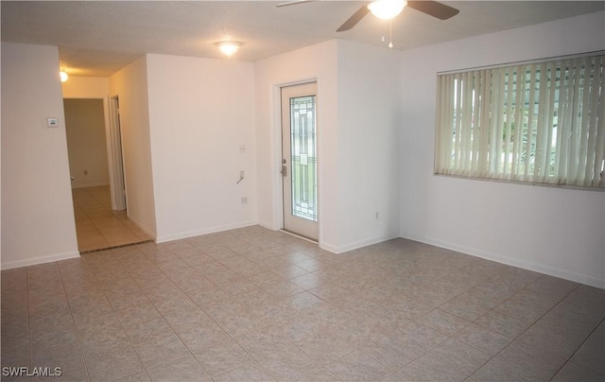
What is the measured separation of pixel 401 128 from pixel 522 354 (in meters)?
3.25

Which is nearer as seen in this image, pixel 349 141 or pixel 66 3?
pixel 66 3

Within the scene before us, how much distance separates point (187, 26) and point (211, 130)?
2.05 m

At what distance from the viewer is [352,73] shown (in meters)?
4.59

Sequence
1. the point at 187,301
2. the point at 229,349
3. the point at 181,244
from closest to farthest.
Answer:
1. the point at 229,349
2. the point at 187,301
3. the point at 181,244

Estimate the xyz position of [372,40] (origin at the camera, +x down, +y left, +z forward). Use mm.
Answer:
(-1730, -808, 4500)

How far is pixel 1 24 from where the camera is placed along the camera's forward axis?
3531 mm

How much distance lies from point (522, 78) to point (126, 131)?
5.50 metres

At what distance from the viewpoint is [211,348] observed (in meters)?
2.79

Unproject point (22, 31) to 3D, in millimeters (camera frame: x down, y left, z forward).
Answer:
(-1543, 2715, 3799)

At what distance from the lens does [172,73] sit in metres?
5.21

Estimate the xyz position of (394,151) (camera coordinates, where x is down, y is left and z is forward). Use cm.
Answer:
(-52, -123, 525)

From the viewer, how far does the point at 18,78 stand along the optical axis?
169 inches

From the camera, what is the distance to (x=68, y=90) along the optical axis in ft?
22.2

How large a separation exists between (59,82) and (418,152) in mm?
4417

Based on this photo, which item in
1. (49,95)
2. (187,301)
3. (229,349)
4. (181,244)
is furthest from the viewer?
(181,244)

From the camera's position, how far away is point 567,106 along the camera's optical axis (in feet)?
12.3

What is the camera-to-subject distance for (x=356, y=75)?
4648 mm

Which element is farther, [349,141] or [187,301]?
[349,141]

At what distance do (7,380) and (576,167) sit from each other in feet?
16.0

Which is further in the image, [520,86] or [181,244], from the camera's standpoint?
[181,244]

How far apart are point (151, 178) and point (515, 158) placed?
14.5ft

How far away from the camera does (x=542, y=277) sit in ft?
13.0
